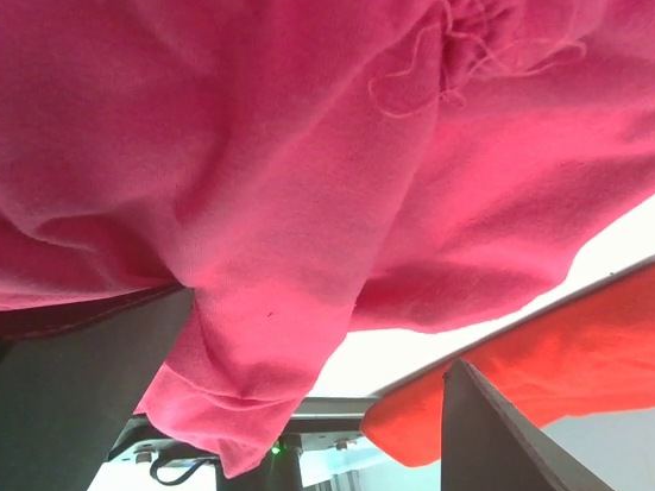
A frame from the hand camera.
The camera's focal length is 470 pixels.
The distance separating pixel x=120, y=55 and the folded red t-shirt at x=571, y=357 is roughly 0.25 metres.
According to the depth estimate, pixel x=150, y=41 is 0.08 metres from the camera.
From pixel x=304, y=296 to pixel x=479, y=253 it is 0.06 metres.
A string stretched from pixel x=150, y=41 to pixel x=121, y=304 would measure 0.06 metres.
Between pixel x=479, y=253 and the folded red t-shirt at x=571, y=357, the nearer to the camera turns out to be pixel x=479, y=253.
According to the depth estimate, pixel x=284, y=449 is 0.39 metres from the camera.
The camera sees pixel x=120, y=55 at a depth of 0.08 metres.
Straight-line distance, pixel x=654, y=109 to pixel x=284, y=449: 0.37 metres.
